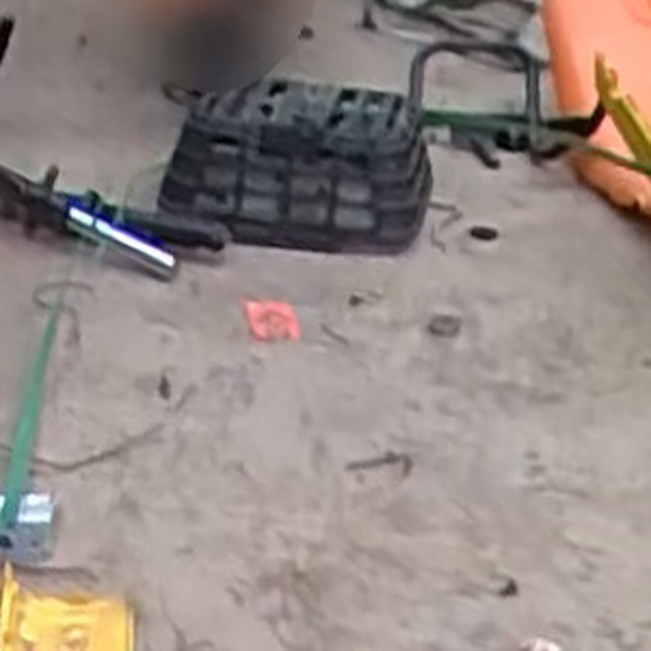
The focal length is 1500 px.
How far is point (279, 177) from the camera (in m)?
1.563
